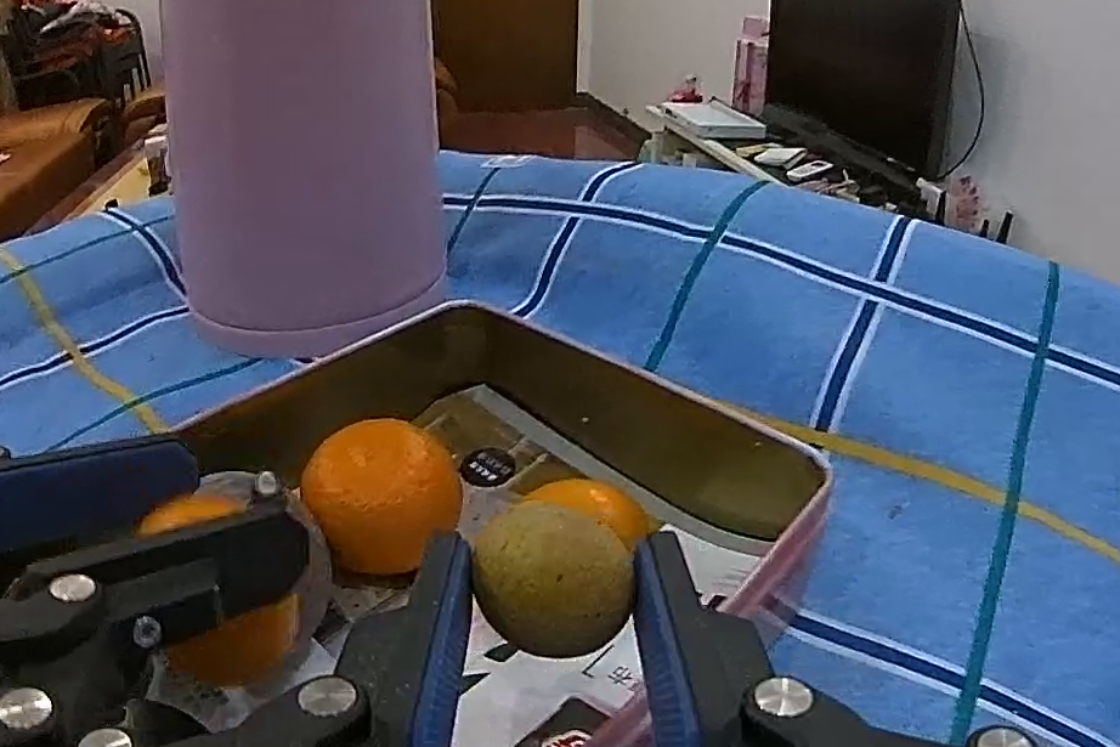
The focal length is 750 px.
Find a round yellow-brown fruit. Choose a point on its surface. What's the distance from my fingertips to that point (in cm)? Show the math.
Where the fingertips would meet: pixel (552, 568), depth ~ 12.9 cm
Round yellow-brown fruit: pixel (553, 575), depth ~ 10.8 cm
Ahead = object depth - fingertip depth = 10.8 - 12.9 = -2.1 cm
Right of the fingertips ~ 0.0 cm
Down from the fingertips ~ -0.5 cm
Straight-line distance = sqrt(ahead**2 + right**2 + down**2) = sqrt((-2.1)**2 + 0.0**2 + (-0.5)**2) = 2.2 cm
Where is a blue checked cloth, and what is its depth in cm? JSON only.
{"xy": [1099, 525], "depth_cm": 20.6}
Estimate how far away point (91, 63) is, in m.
3.012
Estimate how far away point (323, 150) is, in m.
0.289
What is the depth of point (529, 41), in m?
4.091
